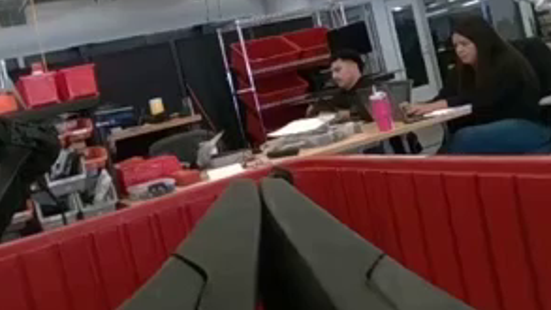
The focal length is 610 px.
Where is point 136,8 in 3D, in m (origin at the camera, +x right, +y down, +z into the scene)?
(-1.148, -1.208, 4.830)

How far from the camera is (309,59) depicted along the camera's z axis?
15.105ft

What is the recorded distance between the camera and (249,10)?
16.567 ft

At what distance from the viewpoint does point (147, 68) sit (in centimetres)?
463.2

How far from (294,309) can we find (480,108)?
3.18 meters

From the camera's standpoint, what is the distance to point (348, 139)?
275.2 cm

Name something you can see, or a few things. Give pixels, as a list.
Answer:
- table (410, 124)

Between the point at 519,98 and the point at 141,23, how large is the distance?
2995mm

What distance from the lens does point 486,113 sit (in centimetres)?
308.5

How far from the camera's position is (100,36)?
15.609ft

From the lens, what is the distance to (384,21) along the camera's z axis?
5182mm

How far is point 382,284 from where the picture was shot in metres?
0.07

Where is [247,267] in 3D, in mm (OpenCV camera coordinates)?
(-4, 13, 72)
